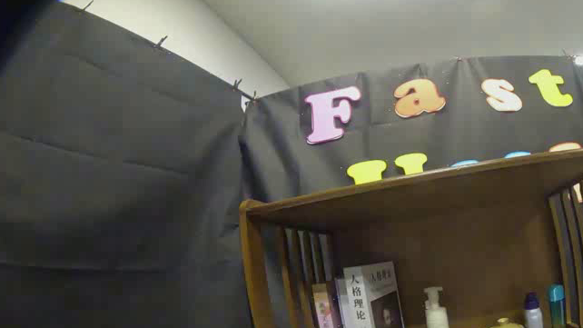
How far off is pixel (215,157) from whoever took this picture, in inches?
51.6in

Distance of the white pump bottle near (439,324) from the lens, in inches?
16.8in

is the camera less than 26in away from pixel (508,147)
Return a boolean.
False

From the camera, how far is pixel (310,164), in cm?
133.4cm

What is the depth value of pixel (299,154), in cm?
136.9cm

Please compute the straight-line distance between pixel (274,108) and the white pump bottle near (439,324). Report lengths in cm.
137.8cm

